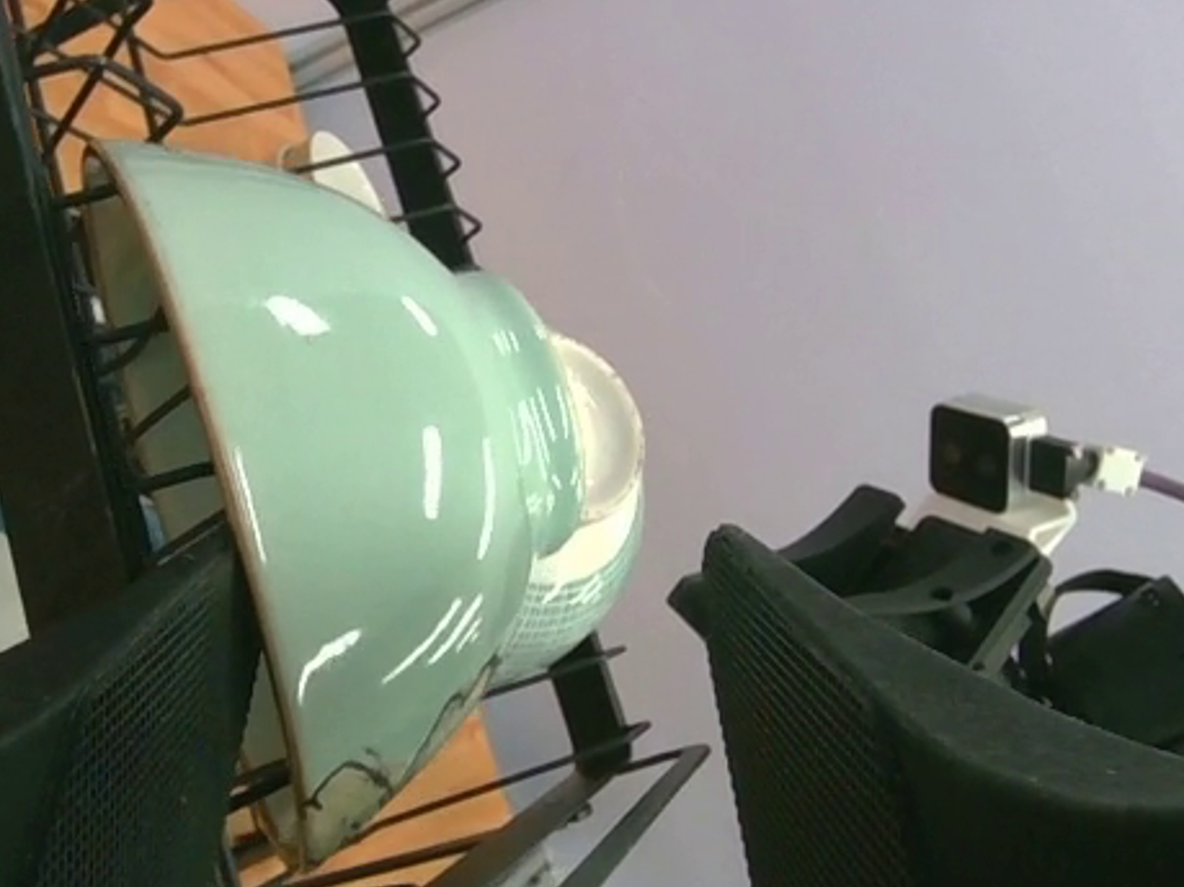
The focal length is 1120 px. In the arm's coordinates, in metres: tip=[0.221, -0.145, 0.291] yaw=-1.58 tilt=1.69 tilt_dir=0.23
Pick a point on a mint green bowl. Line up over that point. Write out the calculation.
Mint green bowl: pixel (362, 362)
Spot straight below the gripper: (448, 547)
Error right in the picture ≈ -0.025 m
Error up in the picture ≈ 0.012 m
Picture right, in the arm's axes = (cos(yaw), sin(yaw)) = (cos(-1.58), sin(-1.58)) = (-0.009, -1.000)
Picture up, in the arm's axes = (-sin(yaw), cos(yaw)) = (1.000, -0.009)
Move = error right × picture right + error up × picture up = -0.025 × (-0.009, -1.000) + 0.012 × (1.000, -0.009) = (0.012, 0.025) m
Goal = tip + move = (0.221, -0.145) + (0.012, 0.025) = (0.233, -0.120) m
Distance to move = √(0.012² + 0.025²) = 0.028 m
Lined up already (within 0.02 m)? 0.028 ≥ 0.02, so no
